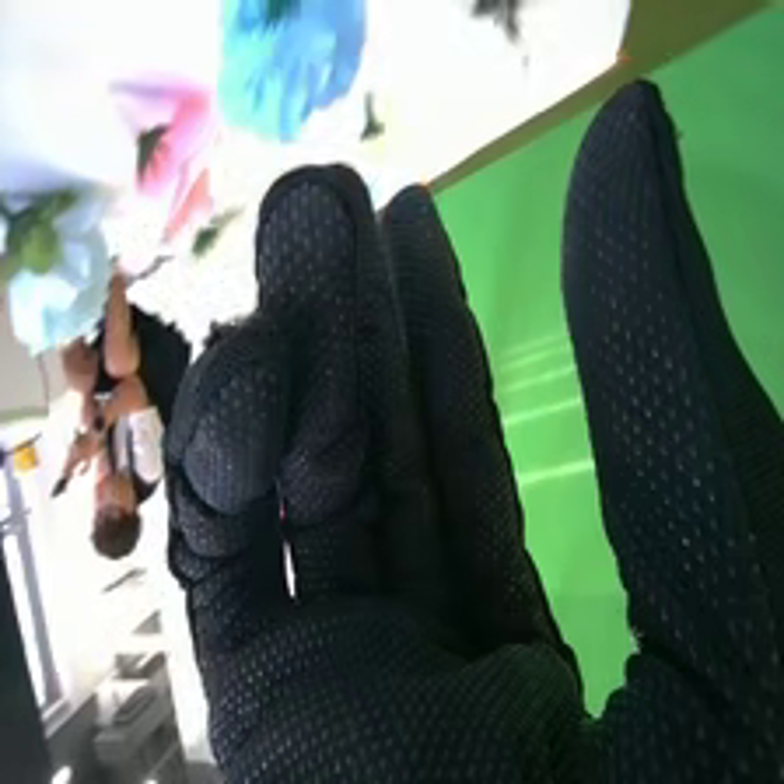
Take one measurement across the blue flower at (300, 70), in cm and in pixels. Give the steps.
Real span ≈ 4.2 cm
Edges: (218, 70), (355, 70)
Span in pixels = 355 - 218 = 137 px
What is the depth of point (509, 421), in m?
1.226
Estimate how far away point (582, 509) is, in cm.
117.2
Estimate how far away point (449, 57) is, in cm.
19.6
